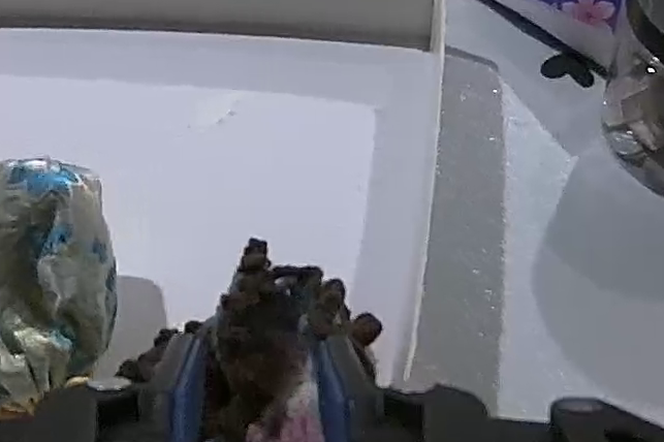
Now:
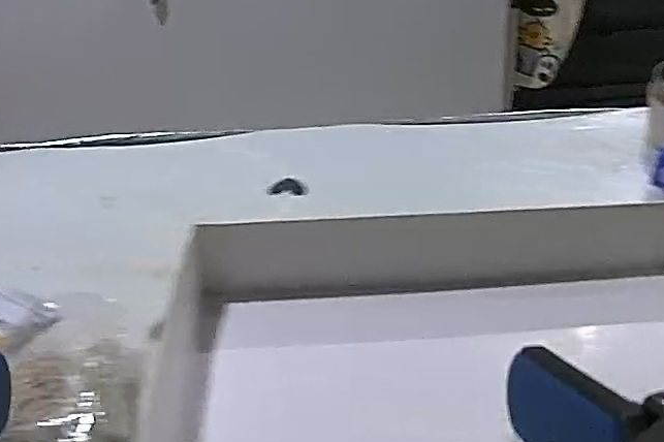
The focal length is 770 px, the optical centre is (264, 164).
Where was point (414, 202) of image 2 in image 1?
out of view
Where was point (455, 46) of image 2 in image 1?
out of view
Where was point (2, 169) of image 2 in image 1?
out of view
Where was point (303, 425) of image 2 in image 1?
out of view
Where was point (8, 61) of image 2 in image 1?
out of view
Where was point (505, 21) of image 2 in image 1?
out of view
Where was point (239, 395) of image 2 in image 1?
out of view
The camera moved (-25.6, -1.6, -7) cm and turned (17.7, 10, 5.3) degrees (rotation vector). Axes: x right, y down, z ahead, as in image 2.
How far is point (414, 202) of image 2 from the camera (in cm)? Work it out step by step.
Match in image 1: out of view, so can't triangulate
Depth by eye ~ 56.8 cm
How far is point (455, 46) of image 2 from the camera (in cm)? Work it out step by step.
Match in image 1: out of view, so can't triangulate
Depth by eye ~ 129.7 cm
